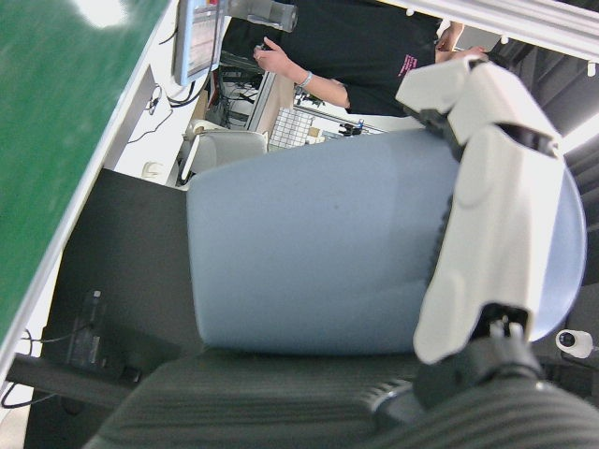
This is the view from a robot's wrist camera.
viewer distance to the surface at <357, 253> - 0.121 metres
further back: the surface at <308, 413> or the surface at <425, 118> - the surface at <425, 118>
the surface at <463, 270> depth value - 0.091 metres
